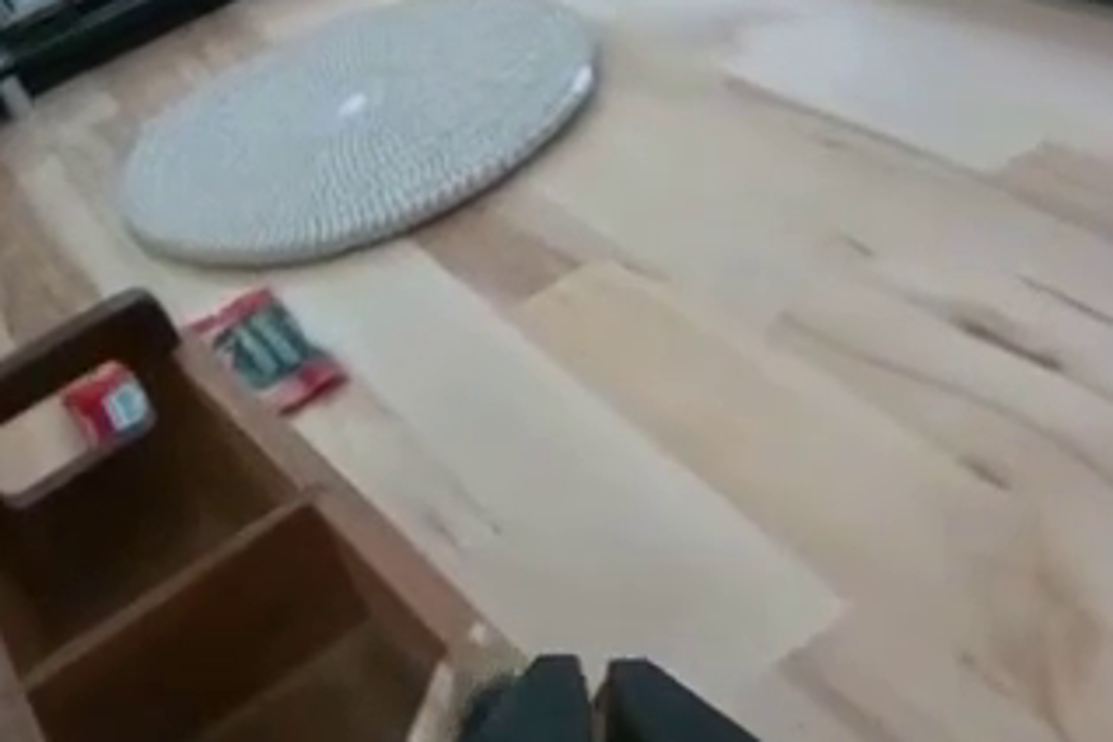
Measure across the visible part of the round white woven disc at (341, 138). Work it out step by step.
Real size ≈ 18.8 cm
Edges: (135, 232), (581, 29)
Size in pixels = sqrt((581 - 135)^2 + (232 - 29)^2) = 490 px
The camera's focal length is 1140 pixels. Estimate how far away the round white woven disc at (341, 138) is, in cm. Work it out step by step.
Distance from the camera = focal length * real size / size in pixels = 1140 * 18.8 / 490 = 43.7 cm
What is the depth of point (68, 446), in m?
0.343
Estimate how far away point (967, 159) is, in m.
0.327
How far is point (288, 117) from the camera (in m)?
0.459
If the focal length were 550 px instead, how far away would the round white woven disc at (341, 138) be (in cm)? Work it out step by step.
Distance from the camera = focal length * real size / size in pixels = 550 * 18.8 / 490 = 21.1 cm
